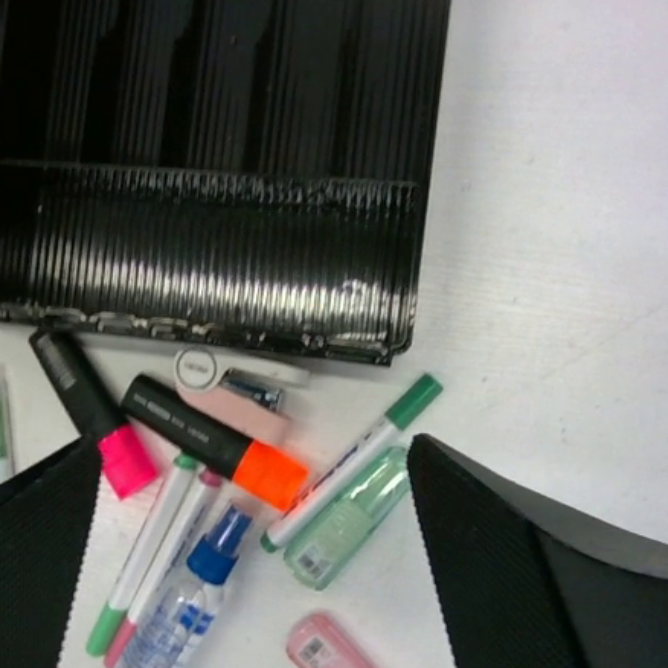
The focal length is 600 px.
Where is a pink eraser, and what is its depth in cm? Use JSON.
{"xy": [346, 662], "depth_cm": 29.6}
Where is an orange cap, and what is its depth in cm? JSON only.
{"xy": [272, 475], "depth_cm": 30.1}
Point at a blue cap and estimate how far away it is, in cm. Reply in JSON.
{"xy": [212, 560], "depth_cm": 29.6}
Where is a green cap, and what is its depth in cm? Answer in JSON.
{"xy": [415, 400], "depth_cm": 29.6}
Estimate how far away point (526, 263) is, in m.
0.29
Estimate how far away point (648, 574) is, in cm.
6.1
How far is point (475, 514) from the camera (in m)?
0.10
